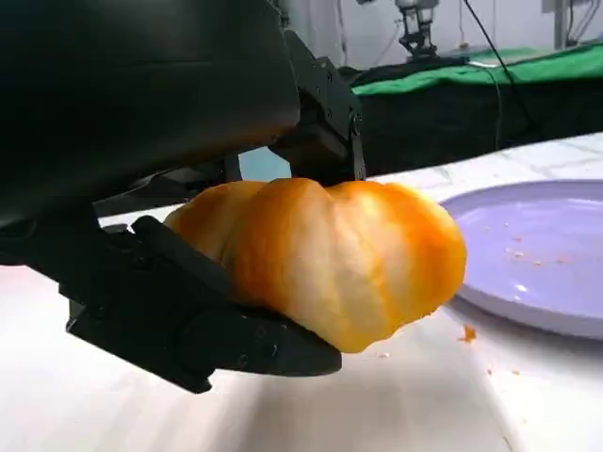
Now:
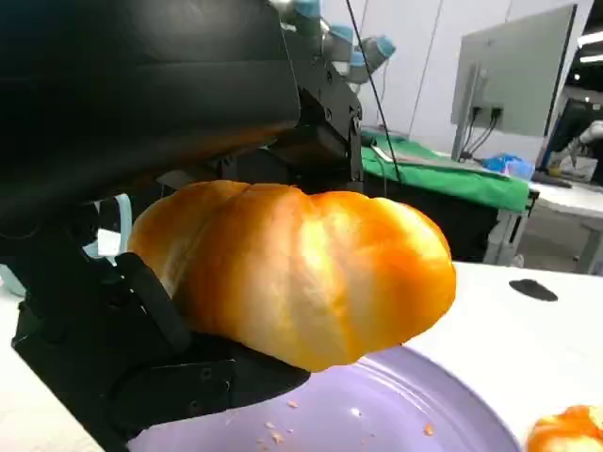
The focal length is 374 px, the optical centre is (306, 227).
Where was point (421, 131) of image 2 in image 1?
[508, 37]
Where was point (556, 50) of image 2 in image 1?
out of view
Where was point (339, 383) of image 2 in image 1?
[545, 220]
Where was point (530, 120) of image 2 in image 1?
out of view
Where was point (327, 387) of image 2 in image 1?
[536, 224]
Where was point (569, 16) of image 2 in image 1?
out of view
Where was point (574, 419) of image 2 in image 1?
out of view
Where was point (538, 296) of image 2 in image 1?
out of view
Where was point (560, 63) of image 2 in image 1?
out of view
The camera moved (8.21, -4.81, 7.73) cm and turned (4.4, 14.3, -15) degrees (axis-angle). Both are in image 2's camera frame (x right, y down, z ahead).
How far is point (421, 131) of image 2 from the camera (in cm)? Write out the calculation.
Same point in image 1: (508, 37)
Lens distortion: small
Without the rotation = (508, 37) rotated by (-4.4, -14.3, 15) degrees = (429, 128)
Shift in x = 429 - 421 = 8 px, too small to triangulate
Depth by eye: about 217.6 cm
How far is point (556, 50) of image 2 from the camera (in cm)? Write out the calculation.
Same point in image 1: out of view, so can't triangulate
Depth by eye: about 104.6 cm
